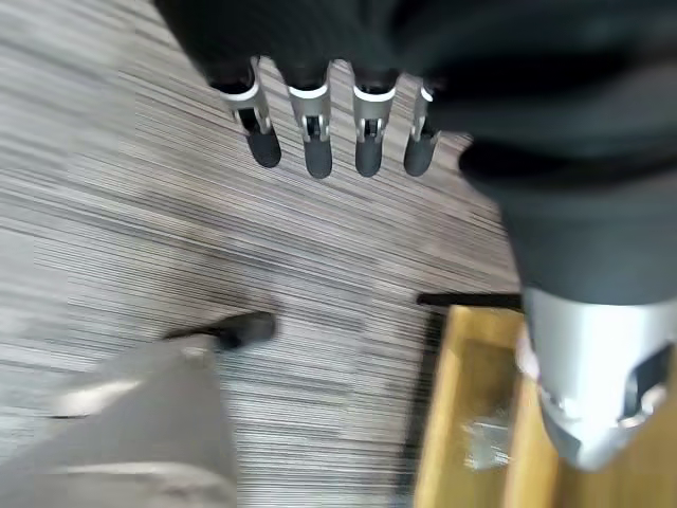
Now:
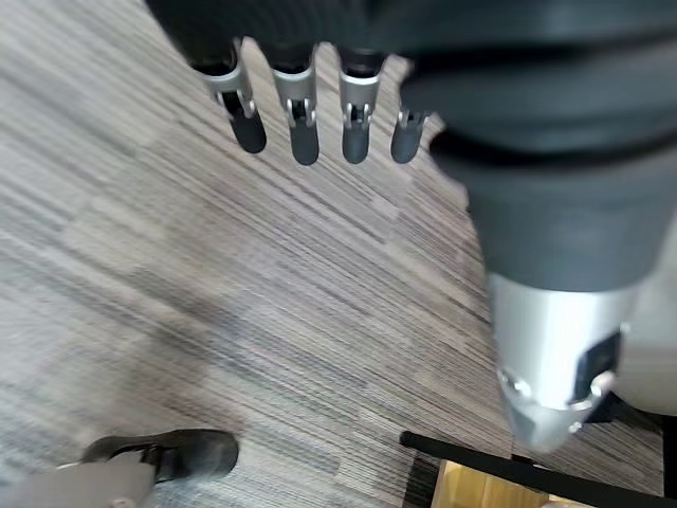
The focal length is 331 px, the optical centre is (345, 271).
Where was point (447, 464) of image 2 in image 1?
[457, 311]
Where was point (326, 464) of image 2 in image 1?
[352, 325]
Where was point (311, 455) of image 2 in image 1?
[339, 321]
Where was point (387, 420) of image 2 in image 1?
[401, 287]
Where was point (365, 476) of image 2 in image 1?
[387, 330]
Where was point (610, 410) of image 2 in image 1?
hidden
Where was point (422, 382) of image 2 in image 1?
[430, 252]
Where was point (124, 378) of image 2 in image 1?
[167, 286]
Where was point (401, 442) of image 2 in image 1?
[416, 302]
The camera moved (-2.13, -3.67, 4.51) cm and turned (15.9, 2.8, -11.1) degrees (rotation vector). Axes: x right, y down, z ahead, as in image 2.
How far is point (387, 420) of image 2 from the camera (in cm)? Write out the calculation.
Match in image 1: (401, 287)
Lens distortion: small
With the camera's turn undone = (401, 287) rotated by (-15.9, -2.8, 11.1) degrees = (374, 392)
Parallax in y = 392 - 420 = -28 px
Pixels from centre = 392 - 271 = 121 px
Depth = (focal length * move down - pixels from centre * move ahead) / parallax = (331 * (-3.67) - 121 * 4.51) / (-28) = (-1214.77 - 545.71) / (-28) = -1760.48 / (-28) = 62.9 cm
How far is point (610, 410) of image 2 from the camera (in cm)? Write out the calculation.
Match in image 1: hidden, so can't triangulate
Estimated depth: about 79.3 cm
